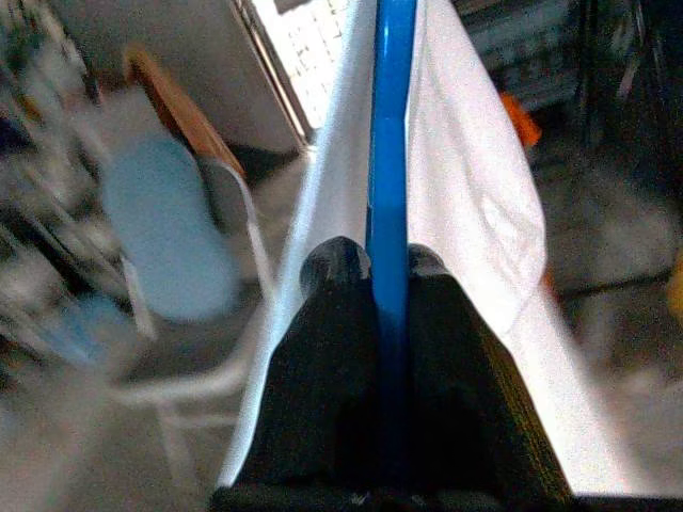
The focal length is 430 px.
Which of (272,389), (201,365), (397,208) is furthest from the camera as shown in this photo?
(201,365)

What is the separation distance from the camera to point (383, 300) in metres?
0.074

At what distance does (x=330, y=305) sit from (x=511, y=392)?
1.19 inches

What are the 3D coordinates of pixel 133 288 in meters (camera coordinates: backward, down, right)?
(-1.076, 0.096, -0.523)

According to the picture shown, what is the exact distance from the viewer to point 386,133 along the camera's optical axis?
9.2 cm

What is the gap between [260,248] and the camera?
38.60 inches

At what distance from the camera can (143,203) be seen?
39.20 inches

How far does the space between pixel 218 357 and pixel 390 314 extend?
2.935 feet

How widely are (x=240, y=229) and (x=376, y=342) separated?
37.41 inches

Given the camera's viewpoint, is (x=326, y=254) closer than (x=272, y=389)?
No

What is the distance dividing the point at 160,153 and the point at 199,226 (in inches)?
7.17

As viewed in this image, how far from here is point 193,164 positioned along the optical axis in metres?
0.952

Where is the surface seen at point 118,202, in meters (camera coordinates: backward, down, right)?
(-1.035, -0.118, -0.540)

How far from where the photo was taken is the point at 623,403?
88.4 centimetres

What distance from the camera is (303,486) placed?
5.9 centimetres

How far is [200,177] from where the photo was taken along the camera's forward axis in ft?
3.158

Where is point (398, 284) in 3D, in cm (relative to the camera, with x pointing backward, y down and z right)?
(-7.5, 0.6, 1.0)

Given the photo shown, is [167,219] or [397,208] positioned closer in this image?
[397,208]

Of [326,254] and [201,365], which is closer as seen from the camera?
[326,254]

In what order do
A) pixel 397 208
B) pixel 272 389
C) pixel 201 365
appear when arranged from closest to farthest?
pixel 272 389, pixel 397 208, pixel 201 365

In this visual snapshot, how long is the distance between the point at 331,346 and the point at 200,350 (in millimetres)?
960

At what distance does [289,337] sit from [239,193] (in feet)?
3.087

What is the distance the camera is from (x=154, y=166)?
0.958 m
